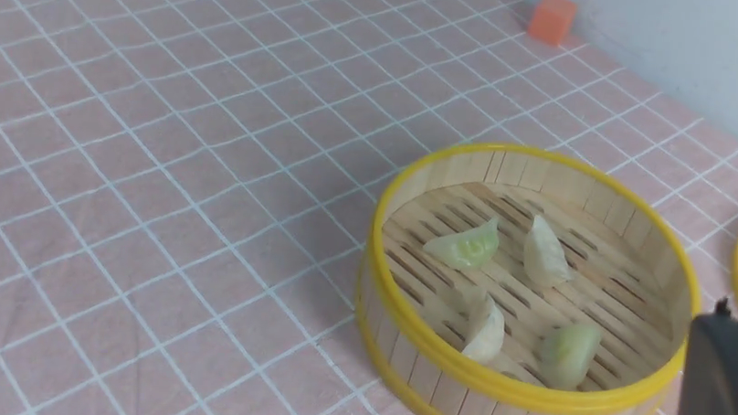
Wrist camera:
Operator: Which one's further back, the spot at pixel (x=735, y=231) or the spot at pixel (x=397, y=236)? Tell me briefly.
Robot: That's the spot at pixel (x=735, y=231).
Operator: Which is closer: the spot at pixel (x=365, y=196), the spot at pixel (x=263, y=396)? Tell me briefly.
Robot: The spot at pixel (x=263, y=396) is in front.
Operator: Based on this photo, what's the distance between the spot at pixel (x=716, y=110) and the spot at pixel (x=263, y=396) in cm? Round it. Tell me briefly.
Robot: Around 54 centimetres.
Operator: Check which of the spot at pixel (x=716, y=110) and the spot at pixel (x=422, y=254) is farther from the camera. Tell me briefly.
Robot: The spot at pixel (x=716, y=110) is the farther one.
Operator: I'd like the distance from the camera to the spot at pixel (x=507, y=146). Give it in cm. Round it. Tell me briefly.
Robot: Estimated at 62 centimetres.
